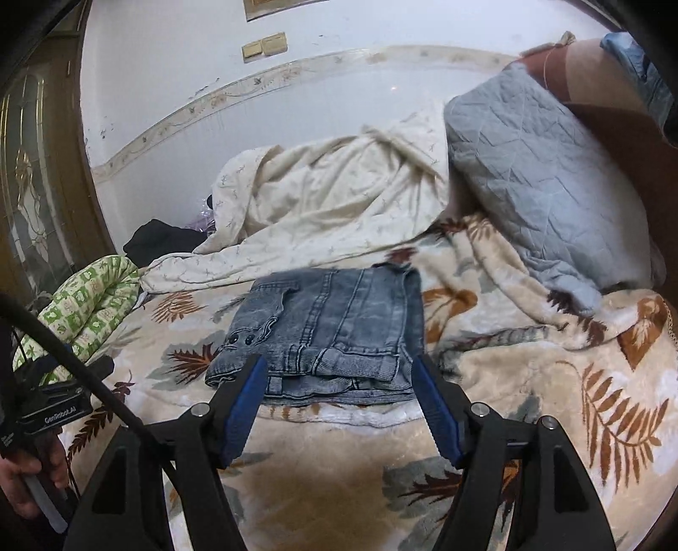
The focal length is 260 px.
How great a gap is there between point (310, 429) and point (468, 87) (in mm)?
1064

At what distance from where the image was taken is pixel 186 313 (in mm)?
445

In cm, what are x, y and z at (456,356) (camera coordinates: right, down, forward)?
(11.7, 6.6, 23.4)

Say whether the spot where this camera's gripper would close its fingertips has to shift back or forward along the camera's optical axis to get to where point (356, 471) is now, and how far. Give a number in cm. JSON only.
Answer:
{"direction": "forward", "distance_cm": 3.7}

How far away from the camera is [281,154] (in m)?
0.59

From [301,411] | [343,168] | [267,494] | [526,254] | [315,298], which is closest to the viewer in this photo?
[267,494]

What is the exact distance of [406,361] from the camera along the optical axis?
8.71 inches

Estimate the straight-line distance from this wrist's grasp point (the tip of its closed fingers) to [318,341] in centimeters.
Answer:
12.8

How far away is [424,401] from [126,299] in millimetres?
687

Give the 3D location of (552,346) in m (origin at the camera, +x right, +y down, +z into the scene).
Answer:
(0.218, 0.056, 0.193)

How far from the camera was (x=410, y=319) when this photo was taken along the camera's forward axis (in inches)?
11.13

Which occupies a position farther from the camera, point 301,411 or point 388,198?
point 388,198

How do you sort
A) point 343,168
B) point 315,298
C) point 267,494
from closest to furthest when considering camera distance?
point 267,494 < point 315,298 < point 343,168

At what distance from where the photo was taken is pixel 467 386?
0.702ft

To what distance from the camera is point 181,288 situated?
53.4 centimetres

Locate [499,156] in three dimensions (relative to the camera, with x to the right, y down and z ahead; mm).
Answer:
(332, -278, 406)

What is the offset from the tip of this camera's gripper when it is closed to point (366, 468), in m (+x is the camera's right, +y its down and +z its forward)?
(0.020, 0.103, 0.038)

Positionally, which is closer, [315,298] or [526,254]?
[315,298]

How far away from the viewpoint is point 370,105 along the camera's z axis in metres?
0.71

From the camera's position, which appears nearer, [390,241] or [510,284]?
[510,284]

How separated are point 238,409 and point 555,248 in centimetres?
45.1

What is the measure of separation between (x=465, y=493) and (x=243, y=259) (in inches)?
23.44

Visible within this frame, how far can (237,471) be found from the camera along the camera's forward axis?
175mm

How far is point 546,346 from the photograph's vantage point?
0.20 metres

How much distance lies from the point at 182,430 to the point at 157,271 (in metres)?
0.65

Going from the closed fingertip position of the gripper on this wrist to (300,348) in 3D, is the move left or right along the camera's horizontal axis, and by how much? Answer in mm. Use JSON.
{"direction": "left", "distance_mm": 36}

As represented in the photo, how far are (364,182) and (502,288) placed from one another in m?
0.41
